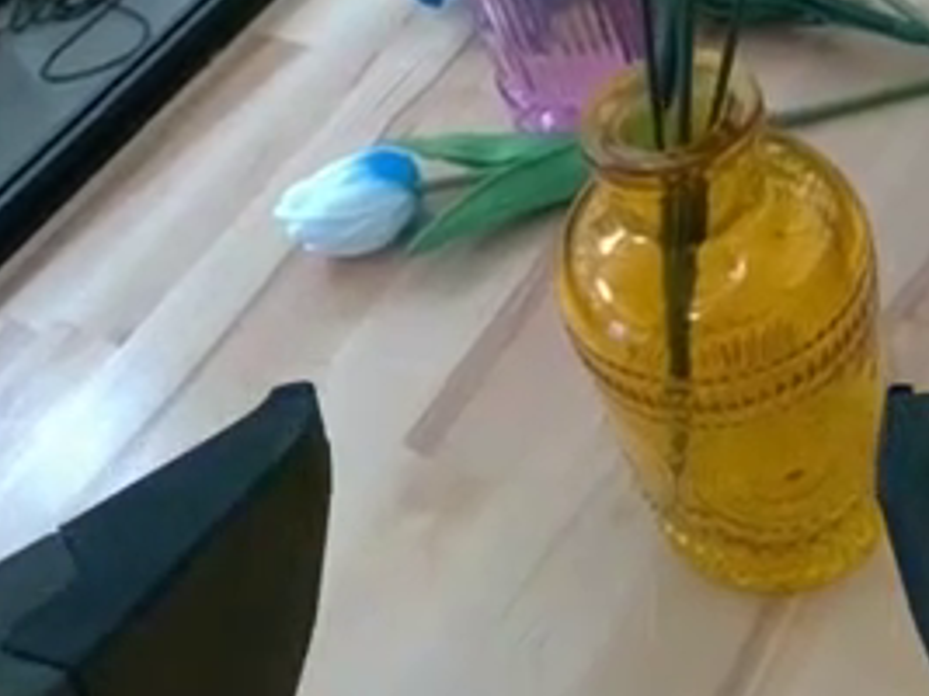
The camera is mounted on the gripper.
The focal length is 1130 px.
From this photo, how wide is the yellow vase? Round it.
Approx. 6 centimeters.
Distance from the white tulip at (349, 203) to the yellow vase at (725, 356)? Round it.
Approx. 20 centimeters.
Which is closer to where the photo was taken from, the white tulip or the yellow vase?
The yellow vase.
